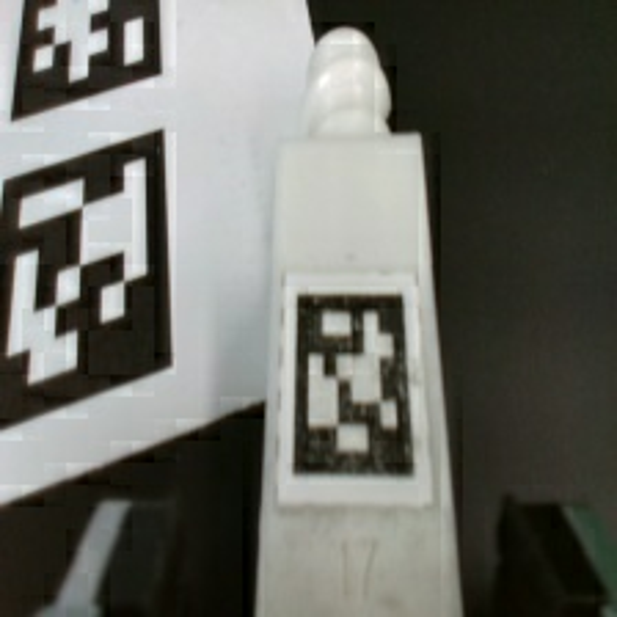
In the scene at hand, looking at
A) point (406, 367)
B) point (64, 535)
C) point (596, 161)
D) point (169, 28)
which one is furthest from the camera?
point (169, 28)

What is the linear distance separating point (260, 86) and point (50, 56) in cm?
7.0

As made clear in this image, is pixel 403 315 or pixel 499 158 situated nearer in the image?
pixel 403 315

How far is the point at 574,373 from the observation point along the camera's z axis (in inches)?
4.11

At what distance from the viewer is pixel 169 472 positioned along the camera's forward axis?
100 millimetres

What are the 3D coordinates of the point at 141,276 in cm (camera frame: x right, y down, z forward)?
(-4.6, -0.4, 11.7)

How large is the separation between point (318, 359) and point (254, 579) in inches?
1.37

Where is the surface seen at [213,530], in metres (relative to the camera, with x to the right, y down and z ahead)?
(-0.022, 0.028, 0.096)

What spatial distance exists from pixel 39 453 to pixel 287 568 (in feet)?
0.233

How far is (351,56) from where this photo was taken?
104 mm

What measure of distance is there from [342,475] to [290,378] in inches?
0.51

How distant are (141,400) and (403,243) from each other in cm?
6.6

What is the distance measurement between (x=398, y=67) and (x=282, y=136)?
0.039 meters

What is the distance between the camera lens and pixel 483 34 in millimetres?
141

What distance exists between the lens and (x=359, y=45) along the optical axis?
0.105m

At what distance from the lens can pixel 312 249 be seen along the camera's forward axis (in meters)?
0.083

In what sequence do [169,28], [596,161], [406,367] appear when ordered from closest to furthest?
[406,367], [596,161], [169,28]

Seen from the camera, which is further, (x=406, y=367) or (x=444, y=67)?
(x=444, y=67)

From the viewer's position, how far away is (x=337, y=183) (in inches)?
3.44

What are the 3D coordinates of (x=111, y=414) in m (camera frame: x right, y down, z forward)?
(-0.048, 0.015, 0.105)

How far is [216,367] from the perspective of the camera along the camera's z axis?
0.108m

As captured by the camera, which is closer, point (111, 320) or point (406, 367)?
point (406, 367)

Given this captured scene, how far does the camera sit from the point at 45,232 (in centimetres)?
12.2
